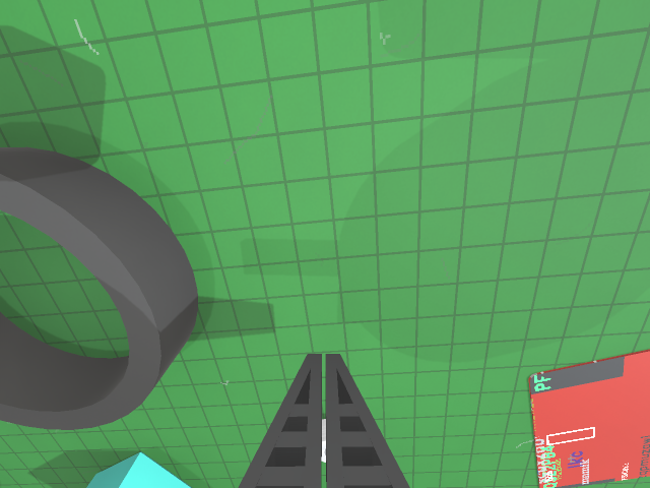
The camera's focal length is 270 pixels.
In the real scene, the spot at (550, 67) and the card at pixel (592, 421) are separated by 14.7 cm, point to point.
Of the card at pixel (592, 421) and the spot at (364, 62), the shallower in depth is the spot at (364, 62).
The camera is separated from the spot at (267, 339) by 10.9 cm.
